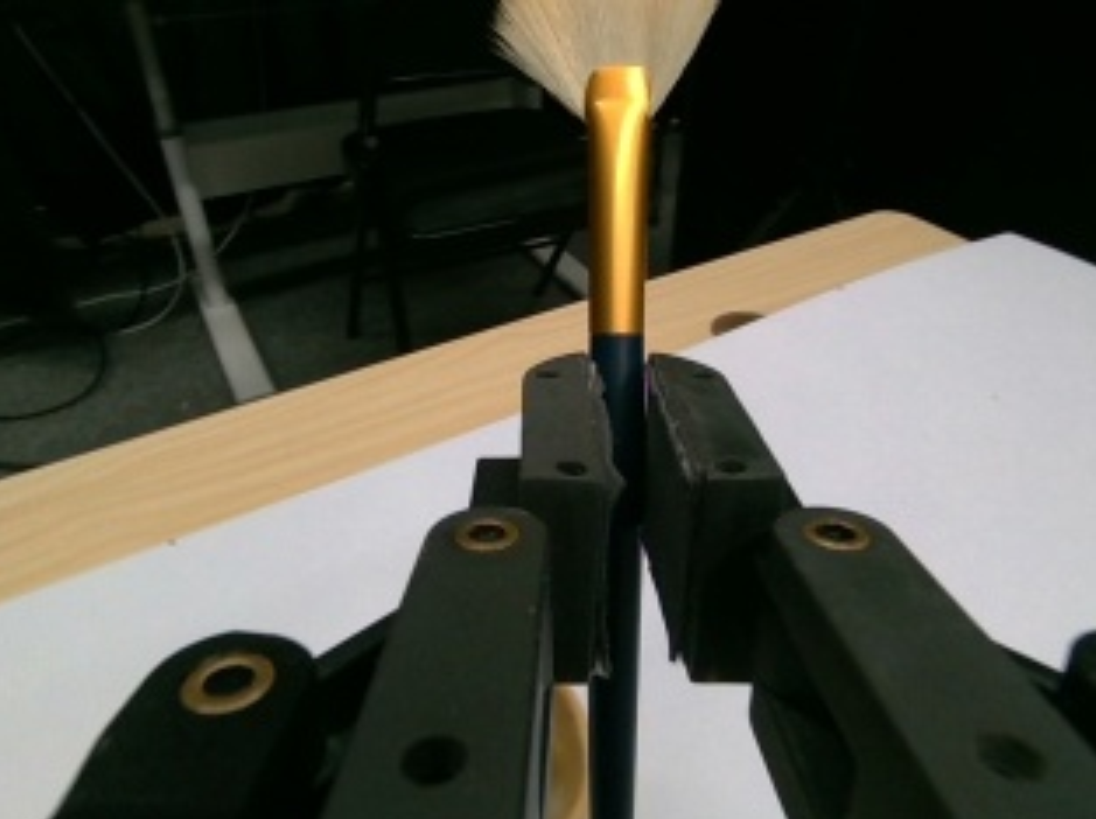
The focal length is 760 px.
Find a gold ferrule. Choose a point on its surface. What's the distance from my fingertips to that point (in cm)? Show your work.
Where the fingertips would meet: pixel (636, 463), depth ≈ 11.2 cm
Gold ferrule: pixel (614, 113), depth ≈ 9.1 cm
Ahead = object depth - fingertip depth = 9.1 - 11.2 = -2.1 cm
Right of the fingertips ≈ -0.5 cm
Down from the fingertips ≈ -4.3 cm
Straight-line distance = sqrt(ahead^2 + right^2 + down^2) = sqrt((-2.1)^2 + (-0.5)^2 + (-4.3)^2) = 4.8 cm
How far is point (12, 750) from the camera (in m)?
0.233
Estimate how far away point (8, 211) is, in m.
1.294
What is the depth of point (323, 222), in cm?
187.7
